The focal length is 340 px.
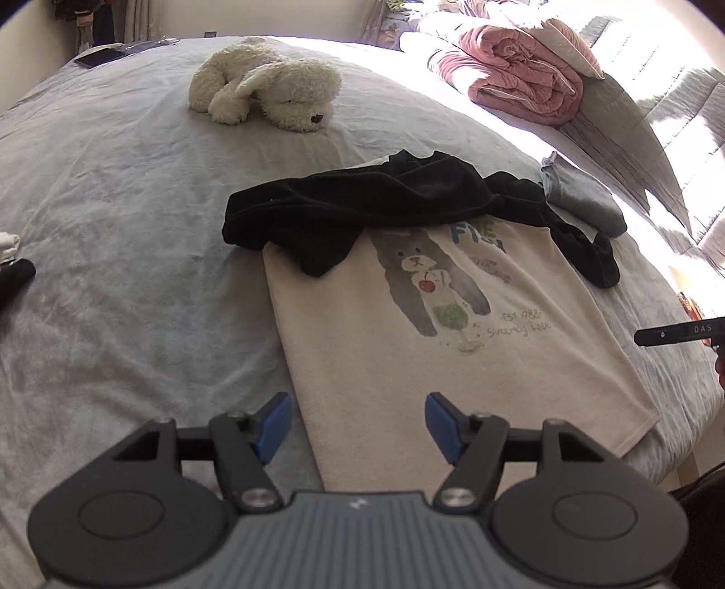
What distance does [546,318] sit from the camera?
1.058ft

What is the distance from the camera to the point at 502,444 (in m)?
0.082

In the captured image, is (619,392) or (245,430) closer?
(245,430)

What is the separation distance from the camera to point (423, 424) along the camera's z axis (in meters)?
0.222

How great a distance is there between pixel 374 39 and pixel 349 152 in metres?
2.044

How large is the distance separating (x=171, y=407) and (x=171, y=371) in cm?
2.6

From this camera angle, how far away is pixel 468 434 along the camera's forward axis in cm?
9.6

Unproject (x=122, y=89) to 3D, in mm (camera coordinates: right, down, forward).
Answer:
(-540, -528, 499)

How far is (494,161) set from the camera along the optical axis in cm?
55.0

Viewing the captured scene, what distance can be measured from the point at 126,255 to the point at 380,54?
1296 mm

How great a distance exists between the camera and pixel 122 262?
24.1cm

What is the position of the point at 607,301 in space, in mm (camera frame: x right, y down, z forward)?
(356, -25, 385)

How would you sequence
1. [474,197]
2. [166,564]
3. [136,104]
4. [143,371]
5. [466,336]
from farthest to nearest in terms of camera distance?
[136,104], [474,197], [466,336], [143,371], [166,564]

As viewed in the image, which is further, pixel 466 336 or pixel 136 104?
pixel 136 104

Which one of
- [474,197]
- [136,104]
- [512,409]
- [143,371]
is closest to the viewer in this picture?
[143,371]

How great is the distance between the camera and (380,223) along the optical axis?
1.046ft

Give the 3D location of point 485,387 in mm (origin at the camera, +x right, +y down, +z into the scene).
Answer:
(102, 54, 252)

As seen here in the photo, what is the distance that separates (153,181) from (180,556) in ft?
1.281

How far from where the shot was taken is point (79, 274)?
0.223 metres

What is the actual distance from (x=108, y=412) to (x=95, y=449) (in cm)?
2.8

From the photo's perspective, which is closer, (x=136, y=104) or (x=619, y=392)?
(x=619, y=392)

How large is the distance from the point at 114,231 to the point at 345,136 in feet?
1.174

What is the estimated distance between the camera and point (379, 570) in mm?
42
